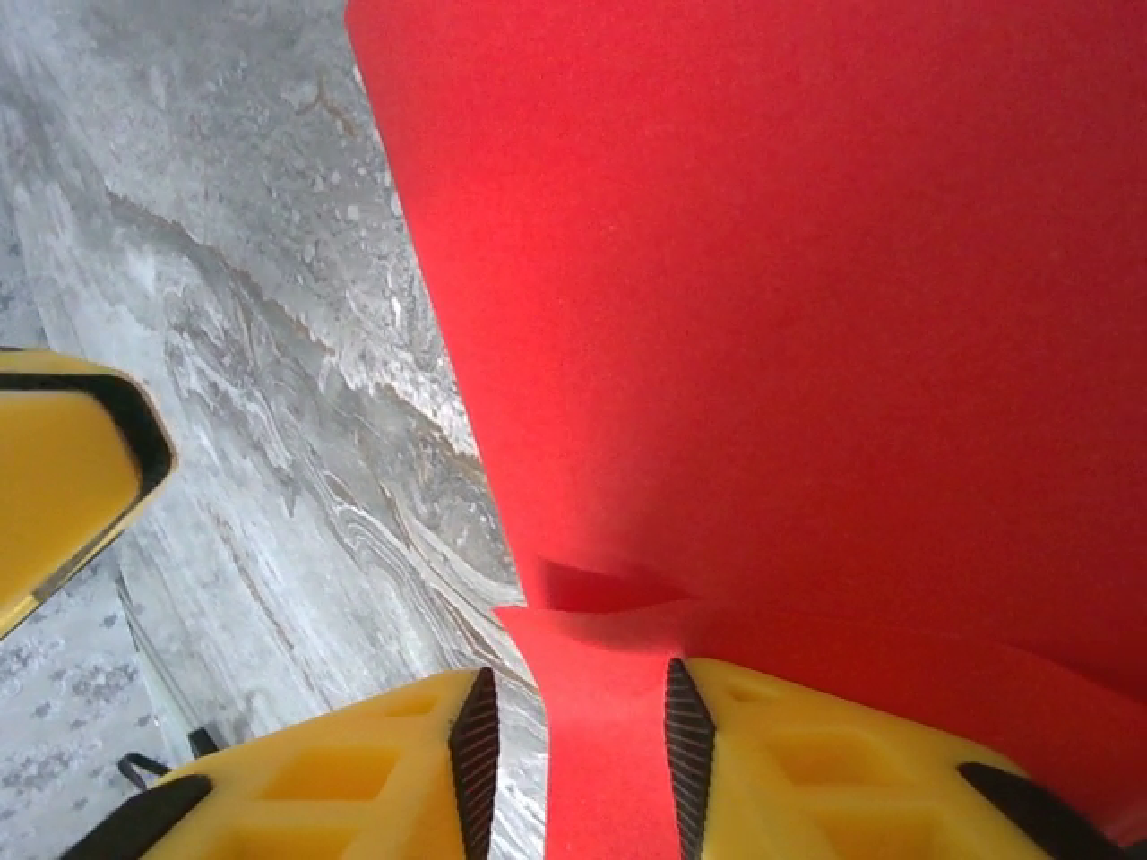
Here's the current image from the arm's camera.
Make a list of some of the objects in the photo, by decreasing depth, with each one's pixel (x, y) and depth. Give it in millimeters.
red paper sheet: [599, 676]; 106 mm
yellow and black object: [83, 447]; 84 mm
red paper sheet: [825, 309]; 65 mm

